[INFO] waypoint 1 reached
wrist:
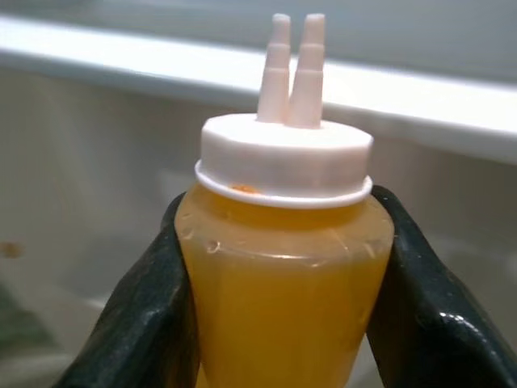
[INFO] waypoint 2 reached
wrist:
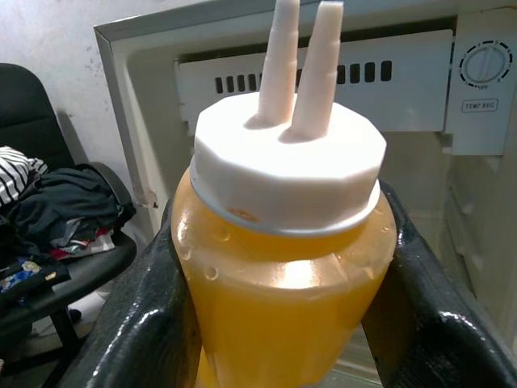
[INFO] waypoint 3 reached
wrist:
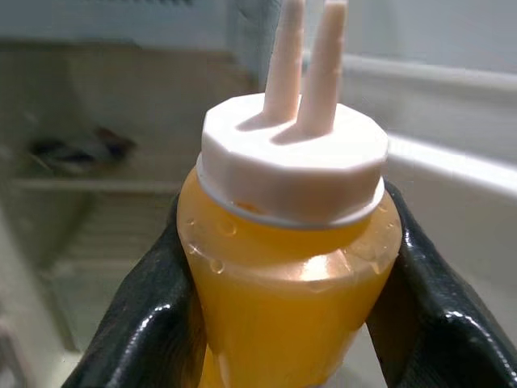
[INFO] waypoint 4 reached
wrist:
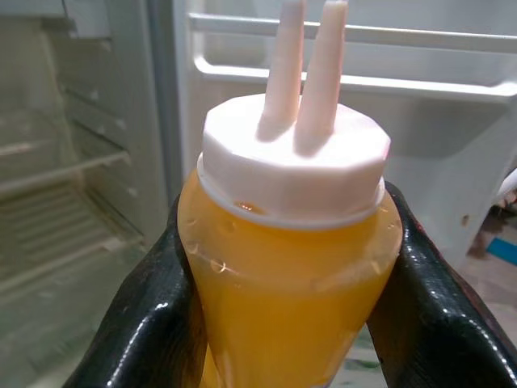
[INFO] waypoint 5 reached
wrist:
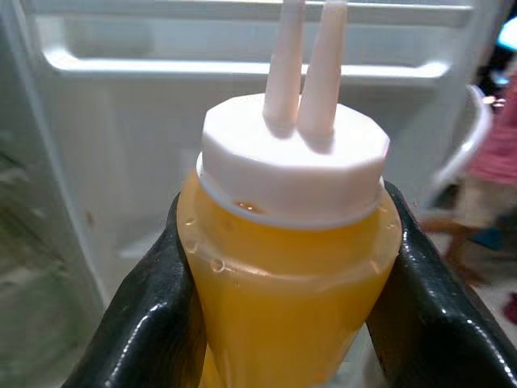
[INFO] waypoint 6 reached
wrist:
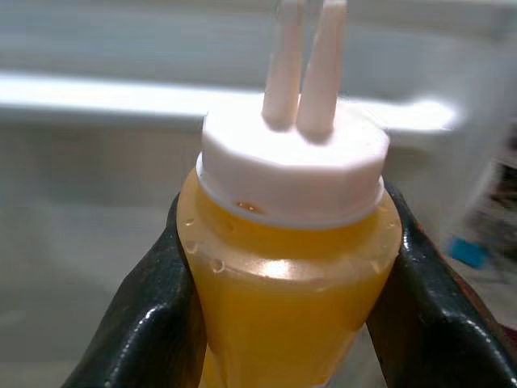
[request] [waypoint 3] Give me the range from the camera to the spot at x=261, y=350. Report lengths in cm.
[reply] Approximately 6.5 centimetres.
